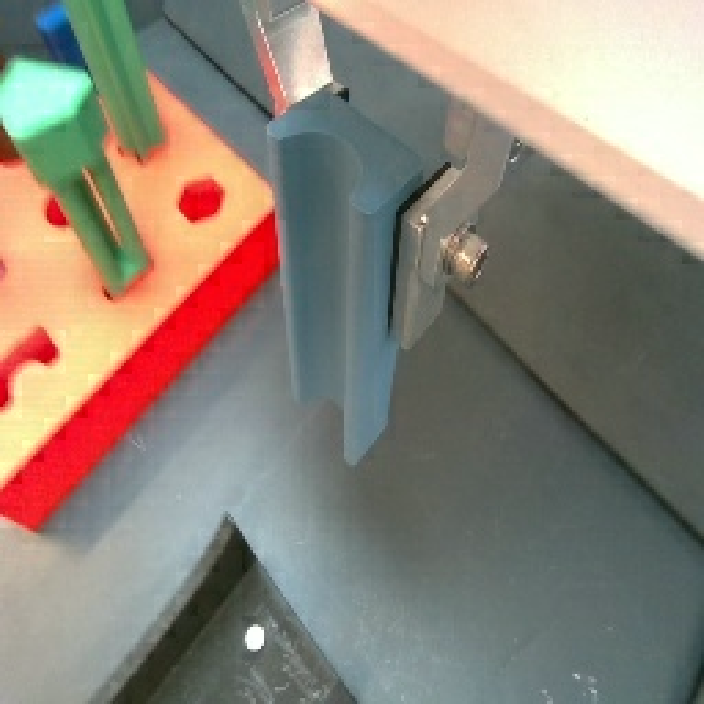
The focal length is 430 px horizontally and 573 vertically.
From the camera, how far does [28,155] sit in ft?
0.652

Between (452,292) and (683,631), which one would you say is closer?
(683,631)

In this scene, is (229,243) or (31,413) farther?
(229,243)

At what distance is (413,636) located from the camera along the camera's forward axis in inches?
9.99

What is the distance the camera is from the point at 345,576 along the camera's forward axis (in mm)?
266

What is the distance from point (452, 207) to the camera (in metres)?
0.107

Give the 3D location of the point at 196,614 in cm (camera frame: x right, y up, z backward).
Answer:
(-7.7, -10.3, -22.3)

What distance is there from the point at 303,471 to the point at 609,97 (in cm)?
25.5

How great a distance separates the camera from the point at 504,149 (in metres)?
0.100

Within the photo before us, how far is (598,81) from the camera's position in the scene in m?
0.060

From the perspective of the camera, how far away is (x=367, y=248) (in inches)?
4.21

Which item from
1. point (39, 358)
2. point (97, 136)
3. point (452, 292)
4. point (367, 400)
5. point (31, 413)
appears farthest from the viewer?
point (452, 292)

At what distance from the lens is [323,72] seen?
0.420 feet

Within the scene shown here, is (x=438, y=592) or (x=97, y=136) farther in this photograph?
(x=438, y=592)

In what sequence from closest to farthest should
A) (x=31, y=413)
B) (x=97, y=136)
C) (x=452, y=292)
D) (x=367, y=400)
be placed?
(x=367, y=400) < (x=97, y=136) < (x=31, y=413) < (x=452, y=292)

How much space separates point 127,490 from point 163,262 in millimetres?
117

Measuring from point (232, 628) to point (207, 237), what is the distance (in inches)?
7.50

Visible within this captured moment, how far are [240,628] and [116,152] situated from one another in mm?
276

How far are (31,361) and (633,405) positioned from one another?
39.5 cm

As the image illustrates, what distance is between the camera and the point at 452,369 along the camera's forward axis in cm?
32.2

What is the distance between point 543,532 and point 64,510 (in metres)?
0.312

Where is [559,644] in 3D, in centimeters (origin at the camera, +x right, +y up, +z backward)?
(12.9, -13.1, -25.4)

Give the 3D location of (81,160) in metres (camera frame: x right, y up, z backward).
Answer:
(-0.133, 0.072, -0.214)
